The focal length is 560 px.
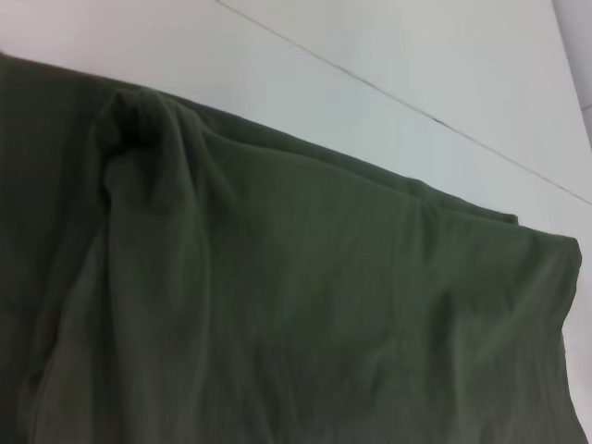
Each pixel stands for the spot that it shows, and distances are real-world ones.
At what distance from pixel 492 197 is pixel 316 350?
0.328 m

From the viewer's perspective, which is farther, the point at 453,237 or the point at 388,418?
the point at 453,237

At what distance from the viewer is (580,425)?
53.4cm

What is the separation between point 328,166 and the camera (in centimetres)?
39.5

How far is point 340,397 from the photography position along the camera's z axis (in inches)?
13.22

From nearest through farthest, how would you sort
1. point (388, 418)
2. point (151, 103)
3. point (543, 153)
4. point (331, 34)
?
point (151, 103) → point (388, 418) → point (331, 34) → point (543, 153)

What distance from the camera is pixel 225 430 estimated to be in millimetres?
266

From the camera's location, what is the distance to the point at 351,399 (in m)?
0.343

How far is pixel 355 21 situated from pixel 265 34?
126 millimetres

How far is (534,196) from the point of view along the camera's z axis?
665mm

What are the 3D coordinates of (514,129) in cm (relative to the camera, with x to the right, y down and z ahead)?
(27.1, -11.7, 68.5)

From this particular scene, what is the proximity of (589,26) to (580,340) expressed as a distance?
58.5cm

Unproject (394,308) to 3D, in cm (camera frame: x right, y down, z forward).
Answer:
(7.6, 5.9, 40.5)

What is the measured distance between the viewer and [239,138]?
0.346 metres

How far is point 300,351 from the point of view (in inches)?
12.76

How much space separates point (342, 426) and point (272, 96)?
21.5 cm

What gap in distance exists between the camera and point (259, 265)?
1.042 ft

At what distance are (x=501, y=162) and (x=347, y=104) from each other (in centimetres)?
26.3

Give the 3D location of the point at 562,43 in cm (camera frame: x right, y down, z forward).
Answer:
(46.3, -31.1, 96.4)

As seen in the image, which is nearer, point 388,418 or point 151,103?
point 151,103

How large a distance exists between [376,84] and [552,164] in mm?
378

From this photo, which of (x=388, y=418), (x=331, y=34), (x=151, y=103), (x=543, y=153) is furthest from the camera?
(x=543, y=153)

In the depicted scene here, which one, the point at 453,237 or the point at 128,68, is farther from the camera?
the point at 453,237
